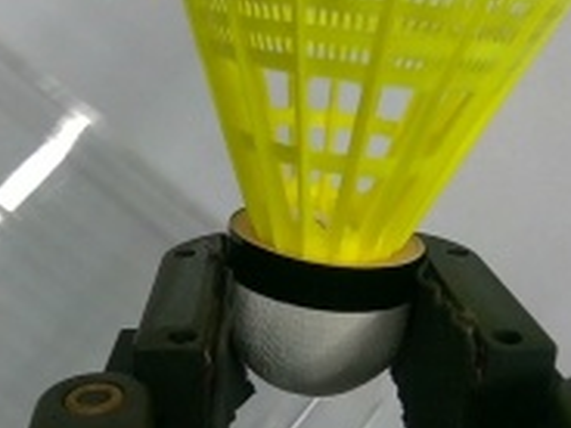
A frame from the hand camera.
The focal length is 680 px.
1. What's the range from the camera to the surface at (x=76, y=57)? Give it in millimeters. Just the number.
265
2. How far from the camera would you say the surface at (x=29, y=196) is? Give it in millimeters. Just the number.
255
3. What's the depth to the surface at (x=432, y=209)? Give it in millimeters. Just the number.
271
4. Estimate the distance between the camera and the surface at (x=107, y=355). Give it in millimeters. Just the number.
249
